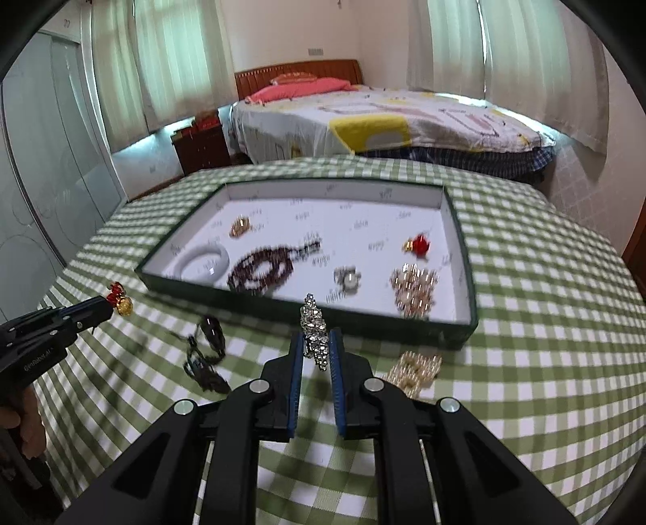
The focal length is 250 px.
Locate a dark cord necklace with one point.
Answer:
[206,355]

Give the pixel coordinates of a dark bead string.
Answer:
(263, 271)

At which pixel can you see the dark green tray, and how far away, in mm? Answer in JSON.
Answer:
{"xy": [460, 335], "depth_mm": 142}

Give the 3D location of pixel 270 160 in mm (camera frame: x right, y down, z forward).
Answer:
(-202, -532, 1020)

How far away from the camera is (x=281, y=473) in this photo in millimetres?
115

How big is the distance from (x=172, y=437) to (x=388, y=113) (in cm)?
72.9

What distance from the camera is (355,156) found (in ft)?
1.612

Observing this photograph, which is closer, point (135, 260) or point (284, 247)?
point (284, 247)

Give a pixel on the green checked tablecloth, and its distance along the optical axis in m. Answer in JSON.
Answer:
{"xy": [525, 323], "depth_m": 0.157}

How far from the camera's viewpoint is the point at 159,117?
5.145 ft

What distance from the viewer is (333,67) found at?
194.0cm

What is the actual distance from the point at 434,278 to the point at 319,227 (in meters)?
0.149

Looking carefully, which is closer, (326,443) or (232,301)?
(326,443)

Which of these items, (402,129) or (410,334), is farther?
(402,129)

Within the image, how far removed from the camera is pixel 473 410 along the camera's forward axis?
12.3 centimetres

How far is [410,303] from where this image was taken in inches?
7.26

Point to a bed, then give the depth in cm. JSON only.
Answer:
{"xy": [384, 121], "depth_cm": 49.8}

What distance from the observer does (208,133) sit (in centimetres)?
170.7

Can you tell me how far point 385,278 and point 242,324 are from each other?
13.2cm

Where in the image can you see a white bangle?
(206, 263)

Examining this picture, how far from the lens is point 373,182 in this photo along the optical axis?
298mm

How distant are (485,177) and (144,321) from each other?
2.114 ft

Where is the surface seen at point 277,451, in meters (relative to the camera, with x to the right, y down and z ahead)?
(-0.023, 0.109, 0.127)
